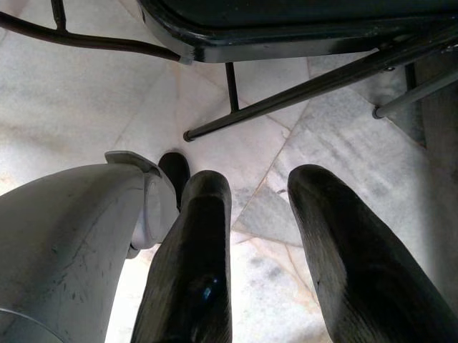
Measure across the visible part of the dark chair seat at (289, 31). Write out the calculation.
Actual span ≈ 20.5 cm
Endpoints: (153, 31), (418, 31)
Span in the image = 418 - 153 = 265 px
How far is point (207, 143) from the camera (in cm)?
63.5
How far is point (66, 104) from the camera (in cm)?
61.7
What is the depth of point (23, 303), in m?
0.10
